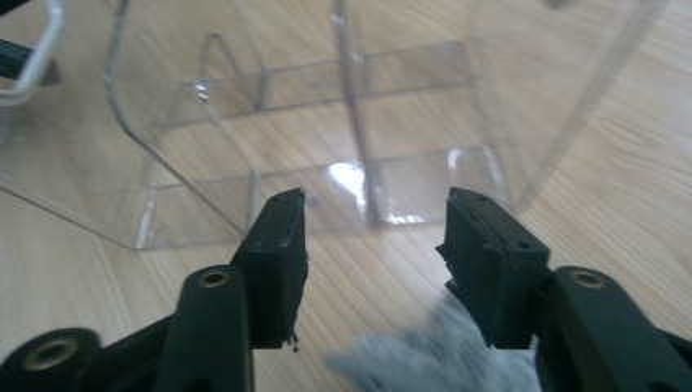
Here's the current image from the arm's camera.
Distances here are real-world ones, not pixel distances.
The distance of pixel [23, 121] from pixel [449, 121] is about 36 cm.
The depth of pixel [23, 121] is 31 cm.
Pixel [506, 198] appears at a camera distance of 20 cm.
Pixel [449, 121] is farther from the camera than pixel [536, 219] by 4 cm.
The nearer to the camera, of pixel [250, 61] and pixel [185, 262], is pixel [185, 262].
